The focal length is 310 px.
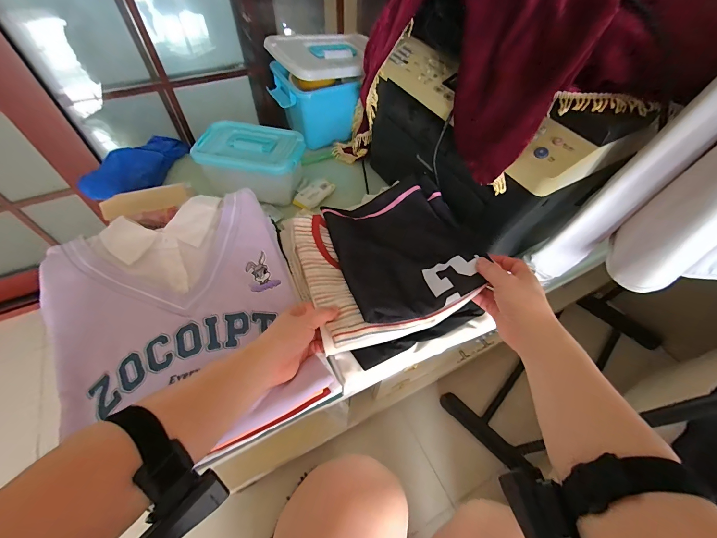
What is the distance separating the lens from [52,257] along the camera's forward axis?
40.5 centimetres

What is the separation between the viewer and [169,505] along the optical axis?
0.261 m

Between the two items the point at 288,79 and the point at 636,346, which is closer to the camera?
the point at 288,79

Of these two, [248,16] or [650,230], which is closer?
[650,230]

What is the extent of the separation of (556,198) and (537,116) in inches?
4.85

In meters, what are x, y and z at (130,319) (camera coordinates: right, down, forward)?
(-0.278, 0.061, 0.378)

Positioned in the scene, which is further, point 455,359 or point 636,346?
point 636,346

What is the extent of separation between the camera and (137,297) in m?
0.391

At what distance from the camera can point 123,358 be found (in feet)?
1.193

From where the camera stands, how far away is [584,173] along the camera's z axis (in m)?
0.396

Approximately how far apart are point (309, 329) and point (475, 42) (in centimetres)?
41.9

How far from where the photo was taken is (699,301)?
815mm

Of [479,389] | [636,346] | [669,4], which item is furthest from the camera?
[636,346]

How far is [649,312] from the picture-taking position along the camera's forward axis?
36.01 inches

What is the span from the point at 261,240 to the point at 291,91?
419 mm

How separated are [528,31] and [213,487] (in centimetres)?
57.6

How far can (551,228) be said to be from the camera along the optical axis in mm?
508

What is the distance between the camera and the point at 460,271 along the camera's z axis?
0.410m

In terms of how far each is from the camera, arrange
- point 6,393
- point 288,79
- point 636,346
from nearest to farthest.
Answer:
point 288,79, point 636,346, point 6,393

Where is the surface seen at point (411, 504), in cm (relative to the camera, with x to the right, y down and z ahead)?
(11.2, 50.1, 65.9)

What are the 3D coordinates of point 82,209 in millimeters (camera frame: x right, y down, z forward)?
(-790, -172, 887)

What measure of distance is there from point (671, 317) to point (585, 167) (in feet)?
2.665

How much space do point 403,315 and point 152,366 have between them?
0.301m
